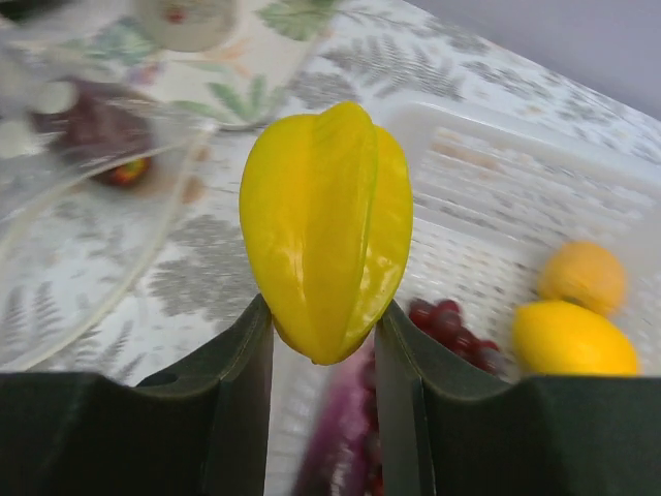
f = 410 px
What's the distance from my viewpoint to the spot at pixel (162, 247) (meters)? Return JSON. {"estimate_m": 0.328}
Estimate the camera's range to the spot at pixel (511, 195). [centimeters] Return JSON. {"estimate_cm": 32.3}
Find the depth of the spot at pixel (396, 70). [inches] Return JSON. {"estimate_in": 17.2}
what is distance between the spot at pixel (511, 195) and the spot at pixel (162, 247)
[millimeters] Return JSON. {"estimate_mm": 284}
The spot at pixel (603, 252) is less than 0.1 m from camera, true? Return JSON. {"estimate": false}
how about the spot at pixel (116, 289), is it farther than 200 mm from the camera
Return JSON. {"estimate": true}
